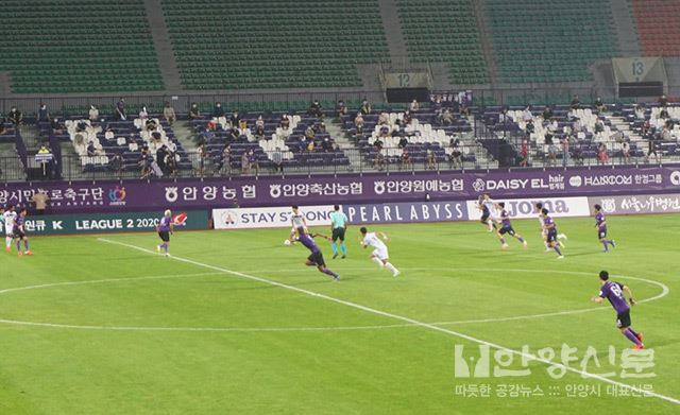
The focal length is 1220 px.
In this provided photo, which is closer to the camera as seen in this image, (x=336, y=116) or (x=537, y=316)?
(x=537, y=316)

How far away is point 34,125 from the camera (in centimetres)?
7288

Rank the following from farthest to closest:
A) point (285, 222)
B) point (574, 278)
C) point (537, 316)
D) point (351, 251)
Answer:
point (285, 222) → point (351, 251) → point (574, 278) → point (537, 316)

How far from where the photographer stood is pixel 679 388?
2098cm

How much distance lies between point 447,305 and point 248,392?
11681 millimetres

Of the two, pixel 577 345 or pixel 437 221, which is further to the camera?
pixel 437 221

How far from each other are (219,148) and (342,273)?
3291 centimetres

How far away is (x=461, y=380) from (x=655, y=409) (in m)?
3.76

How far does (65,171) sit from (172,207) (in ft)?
22.9

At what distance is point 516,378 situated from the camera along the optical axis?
22094 mm

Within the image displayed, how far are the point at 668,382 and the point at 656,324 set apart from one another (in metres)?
6.79

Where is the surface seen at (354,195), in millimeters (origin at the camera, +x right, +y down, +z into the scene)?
(804, -655, 68500)

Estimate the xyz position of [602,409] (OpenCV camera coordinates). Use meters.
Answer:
(4.23, 3.25, 19.67)

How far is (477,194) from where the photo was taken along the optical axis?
7006cm

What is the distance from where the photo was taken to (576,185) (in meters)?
71.5

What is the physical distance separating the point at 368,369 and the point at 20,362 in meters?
7.07

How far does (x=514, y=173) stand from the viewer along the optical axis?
71062mm

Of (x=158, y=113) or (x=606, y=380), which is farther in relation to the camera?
(x=158, y=113)

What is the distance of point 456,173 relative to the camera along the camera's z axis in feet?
230

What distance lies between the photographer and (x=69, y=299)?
34438mm

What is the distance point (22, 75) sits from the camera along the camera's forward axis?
79750 millimetres

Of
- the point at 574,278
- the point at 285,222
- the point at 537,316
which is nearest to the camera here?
the point at 537,316

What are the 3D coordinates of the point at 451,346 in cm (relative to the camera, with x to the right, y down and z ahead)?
(233, 292, 2567)
